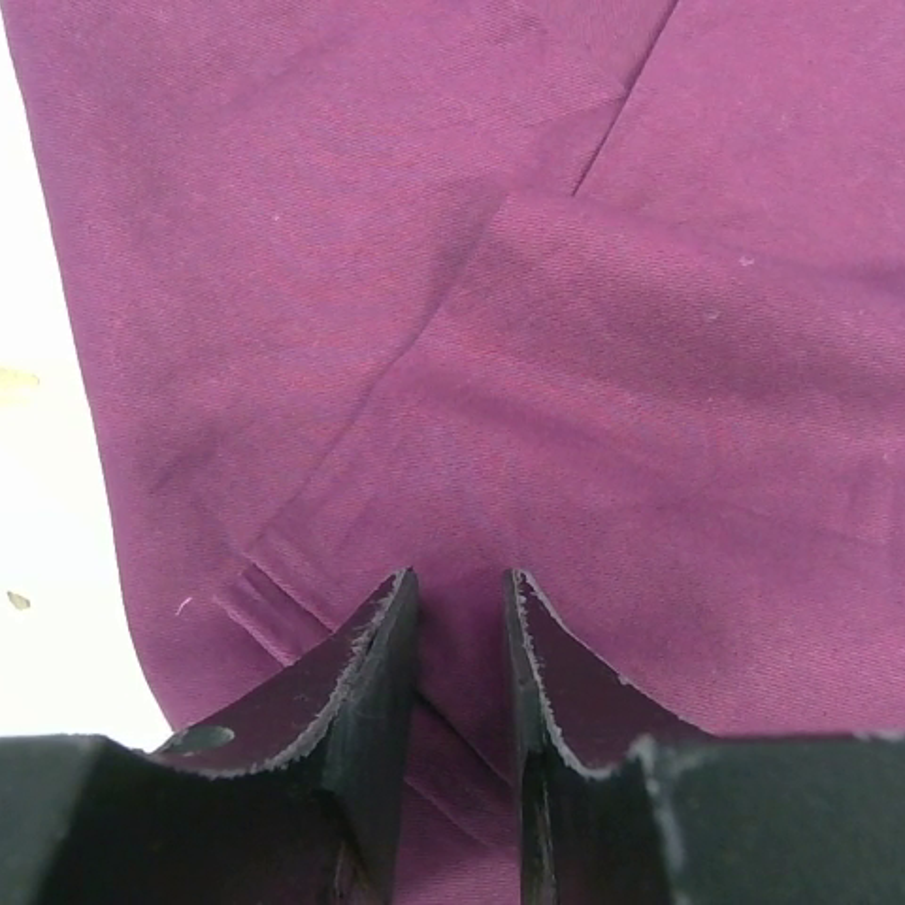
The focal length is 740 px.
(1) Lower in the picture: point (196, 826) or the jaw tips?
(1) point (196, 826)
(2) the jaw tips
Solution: 1
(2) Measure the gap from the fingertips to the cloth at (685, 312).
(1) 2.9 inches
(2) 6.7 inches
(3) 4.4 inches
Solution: 1
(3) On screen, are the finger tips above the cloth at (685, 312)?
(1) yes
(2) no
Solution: 2
